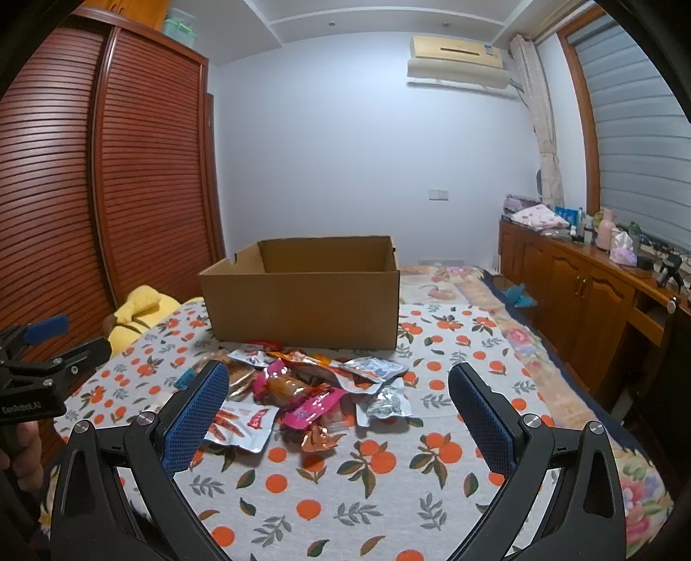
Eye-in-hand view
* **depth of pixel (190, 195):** 112.2 centimeters
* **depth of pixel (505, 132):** 167.5 centimeters
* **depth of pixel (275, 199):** 218.1 centimeters
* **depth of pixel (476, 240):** 207.7 centimeters
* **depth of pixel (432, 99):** 169.5 centimeters
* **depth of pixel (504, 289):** 173.5 centimeters
